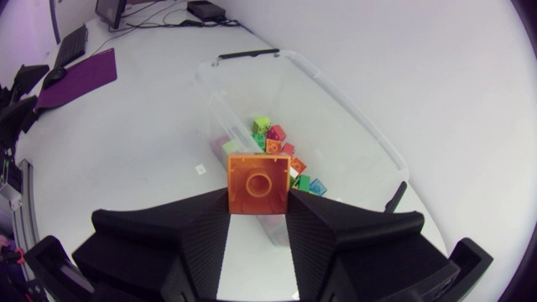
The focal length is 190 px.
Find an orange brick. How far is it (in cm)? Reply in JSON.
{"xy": [258, 178], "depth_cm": 9.5}
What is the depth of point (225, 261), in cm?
24.9
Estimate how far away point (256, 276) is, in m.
0.244
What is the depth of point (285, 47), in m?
0.649
